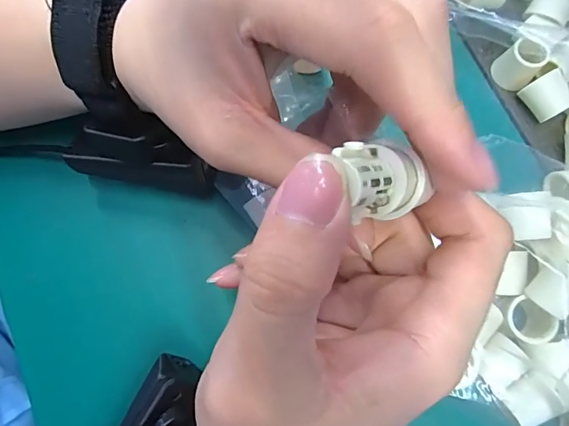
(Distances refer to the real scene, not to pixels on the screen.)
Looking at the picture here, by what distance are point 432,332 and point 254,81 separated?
0.09m

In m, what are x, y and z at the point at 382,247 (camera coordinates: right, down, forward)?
(0.035, 0.012, 0.148)

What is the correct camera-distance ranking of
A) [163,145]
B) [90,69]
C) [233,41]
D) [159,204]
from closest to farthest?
[233,41] < [90,69] < [163,145] < [159,204]

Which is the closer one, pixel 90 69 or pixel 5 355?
pixel 90 69

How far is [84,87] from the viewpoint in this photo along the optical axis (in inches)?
6.64

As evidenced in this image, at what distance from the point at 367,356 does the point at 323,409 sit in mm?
18

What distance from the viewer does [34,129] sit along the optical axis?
0.23 meters

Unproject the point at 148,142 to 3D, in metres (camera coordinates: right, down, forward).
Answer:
(-0.061, -0.032, 0.187)

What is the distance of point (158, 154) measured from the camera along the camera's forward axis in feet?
0.63

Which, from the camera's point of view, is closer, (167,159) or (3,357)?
(167,159)

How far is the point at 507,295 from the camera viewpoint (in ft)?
0.68

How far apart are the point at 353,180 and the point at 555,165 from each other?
0.19 meters

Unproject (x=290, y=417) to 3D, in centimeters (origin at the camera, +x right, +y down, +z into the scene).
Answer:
(0.1, 5.0, 10.2)

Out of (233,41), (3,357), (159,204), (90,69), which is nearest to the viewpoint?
(233,41)

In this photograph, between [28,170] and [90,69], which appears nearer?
[90,69]

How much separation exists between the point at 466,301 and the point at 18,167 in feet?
0.81

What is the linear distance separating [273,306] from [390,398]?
1.85 inches

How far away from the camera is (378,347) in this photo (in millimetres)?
115

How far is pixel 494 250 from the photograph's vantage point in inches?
4.89

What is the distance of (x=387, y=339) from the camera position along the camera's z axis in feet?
0.38

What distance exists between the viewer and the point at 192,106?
13.3cm

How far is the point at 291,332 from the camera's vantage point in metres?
0.09

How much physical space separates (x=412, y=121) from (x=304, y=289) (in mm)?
48
